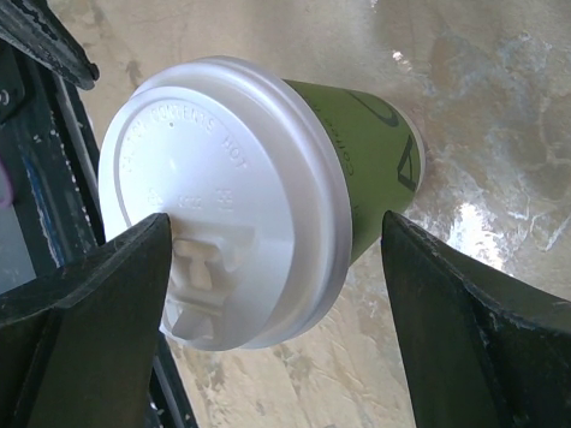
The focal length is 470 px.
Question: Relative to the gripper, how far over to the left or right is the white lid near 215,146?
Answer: Left 0.016 m.

